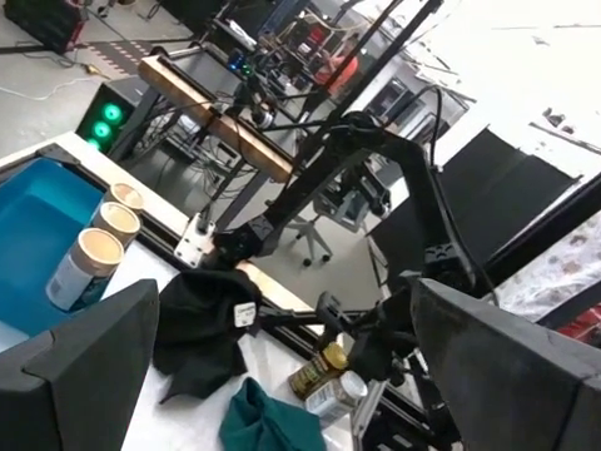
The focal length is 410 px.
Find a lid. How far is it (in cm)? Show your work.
Pixel: (353, 383)
Edge pixels: (343, 374), (365, 396)
Size in pixels = √((365 - 343)² + (396 - 374)²) = 31 px
Physical size ≈ 4.8 cm
Depth = focal length · physical size / size in pixels = 410 · 4.8 / 31 = 63.5 cm
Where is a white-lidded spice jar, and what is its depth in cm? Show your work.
Pixel: (92, 258)
Edge pixels: (62, 257), (106, 284)
Size in pixels = √((106 - 62)² + (284 - 257)²) = 52 px
Physical size ≈ 6.1 cm
Depth = focal length · physical size / size in pixels = 410 · 6.1 / 52 = 48.1 cm
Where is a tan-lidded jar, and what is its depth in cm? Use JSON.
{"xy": [326, 367], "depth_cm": 68.0}
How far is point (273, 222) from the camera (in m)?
0.70
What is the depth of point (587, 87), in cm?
352.6
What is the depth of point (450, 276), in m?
0.54
